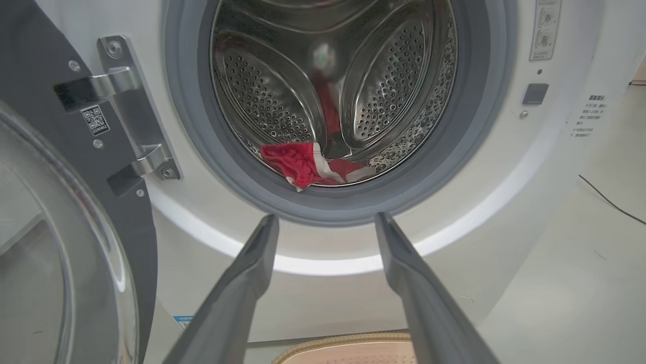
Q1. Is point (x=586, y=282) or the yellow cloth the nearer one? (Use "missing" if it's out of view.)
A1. missing

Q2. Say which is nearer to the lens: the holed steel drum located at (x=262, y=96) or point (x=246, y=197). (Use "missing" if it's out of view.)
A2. Point (x=246, y=197).

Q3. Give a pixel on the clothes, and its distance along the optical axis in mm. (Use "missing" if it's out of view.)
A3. (x=303, y=164), 335 millimeters

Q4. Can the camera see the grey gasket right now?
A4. Yes.

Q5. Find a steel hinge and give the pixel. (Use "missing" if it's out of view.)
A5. (x=126, y=101)

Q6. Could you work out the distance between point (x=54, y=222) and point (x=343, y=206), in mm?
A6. 253 millimeters.

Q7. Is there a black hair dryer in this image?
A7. No.

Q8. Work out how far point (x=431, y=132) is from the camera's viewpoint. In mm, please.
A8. 297 millimeters.

